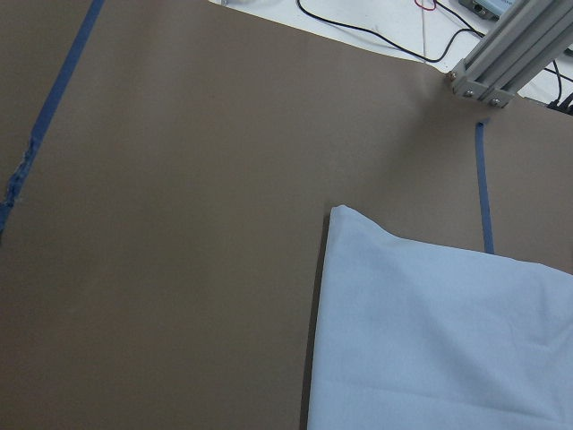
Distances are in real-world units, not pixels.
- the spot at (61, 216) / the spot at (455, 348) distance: 317 millimetres
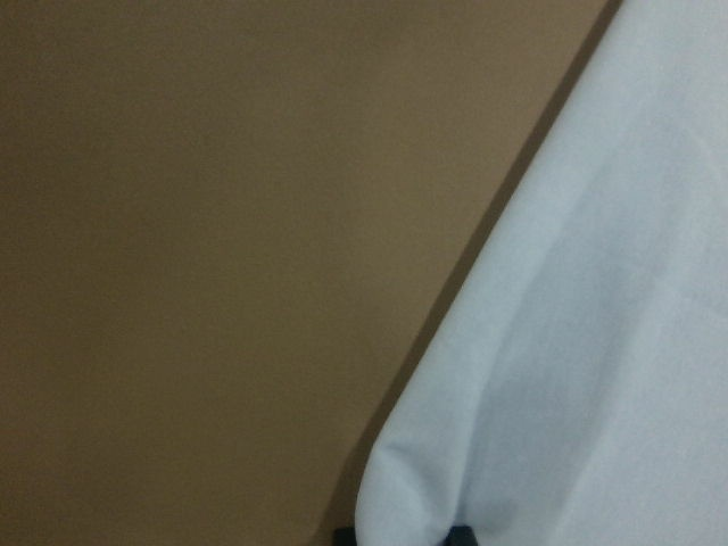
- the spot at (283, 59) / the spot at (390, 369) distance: 103 millimetres
